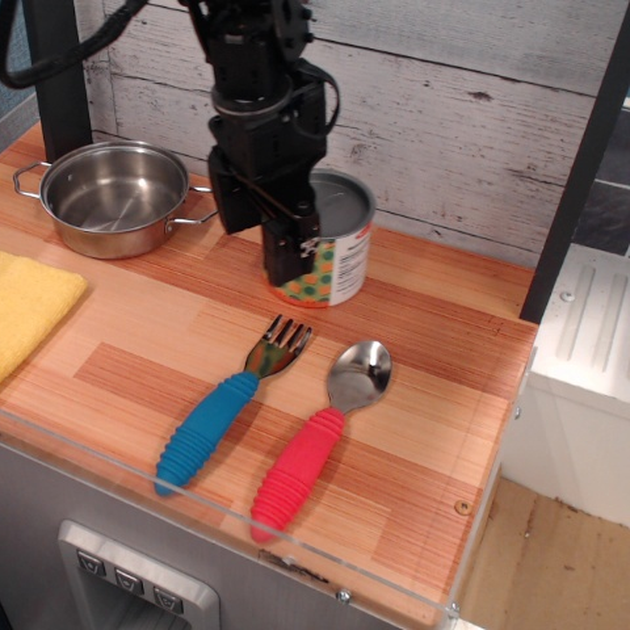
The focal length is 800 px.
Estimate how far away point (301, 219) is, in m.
0.398
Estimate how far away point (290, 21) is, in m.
0.363
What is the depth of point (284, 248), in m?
0.415
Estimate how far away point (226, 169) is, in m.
0.453
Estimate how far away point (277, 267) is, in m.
0.428
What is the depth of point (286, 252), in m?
0.418
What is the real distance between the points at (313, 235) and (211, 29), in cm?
11.2
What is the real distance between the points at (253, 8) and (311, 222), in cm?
10.8
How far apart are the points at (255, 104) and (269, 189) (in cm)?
4.6
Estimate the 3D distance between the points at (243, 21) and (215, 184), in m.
0.112
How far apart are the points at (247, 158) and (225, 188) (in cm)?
5.8
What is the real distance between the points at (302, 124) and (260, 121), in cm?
2.6
